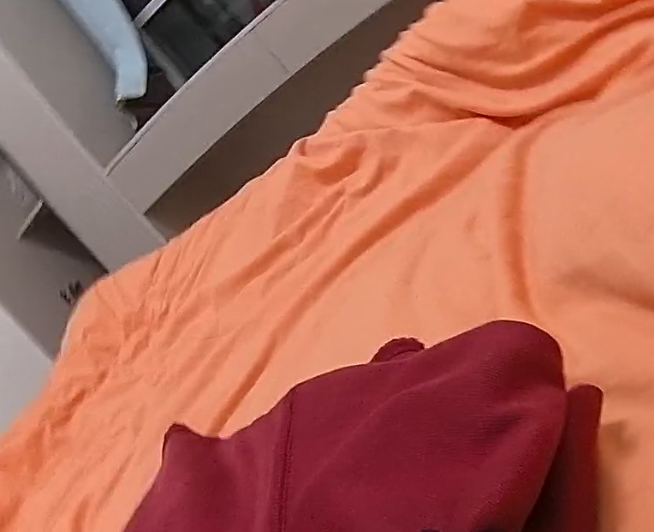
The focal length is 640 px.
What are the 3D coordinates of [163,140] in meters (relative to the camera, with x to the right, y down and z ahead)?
(-0.548, -0.424, 2.037)

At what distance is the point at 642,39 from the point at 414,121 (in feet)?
1.108

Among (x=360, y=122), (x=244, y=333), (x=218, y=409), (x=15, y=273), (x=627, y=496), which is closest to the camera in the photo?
(x=627, y=496)

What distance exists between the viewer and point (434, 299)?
0.442 m

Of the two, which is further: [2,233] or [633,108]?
[2,233]

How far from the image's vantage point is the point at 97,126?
2.204 m

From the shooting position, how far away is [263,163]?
2.193 metres

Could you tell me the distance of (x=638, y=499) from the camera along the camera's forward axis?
0.623ft

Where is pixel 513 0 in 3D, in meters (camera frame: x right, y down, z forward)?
(0.208, -0.336, 0.713)

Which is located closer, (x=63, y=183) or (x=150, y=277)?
(x=150, y=277)

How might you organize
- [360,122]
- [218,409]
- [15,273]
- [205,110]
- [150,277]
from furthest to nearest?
[15,273]
[205,110]
[150,277]
[360,122]
[218,409]

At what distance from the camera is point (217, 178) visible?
7.383ft

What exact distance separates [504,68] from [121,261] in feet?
6.019

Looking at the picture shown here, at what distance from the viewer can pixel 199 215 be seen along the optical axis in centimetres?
228.6

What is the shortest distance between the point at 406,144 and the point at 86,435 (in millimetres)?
728

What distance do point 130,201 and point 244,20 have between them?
0.962 m

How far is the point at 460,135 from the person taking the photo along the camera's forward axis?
0.755 metres

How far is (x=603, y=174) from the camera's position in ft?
1.114

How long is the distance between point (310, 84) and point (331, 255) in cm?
140.6

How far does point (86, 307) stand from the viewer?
1.523 meters

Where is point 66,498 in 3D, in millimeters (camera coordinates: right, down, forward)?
(-400, 316, 842)

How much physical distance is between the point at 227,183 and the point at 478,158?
1.644m

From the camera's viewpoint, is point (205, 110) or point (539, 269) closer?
point (539, 269)
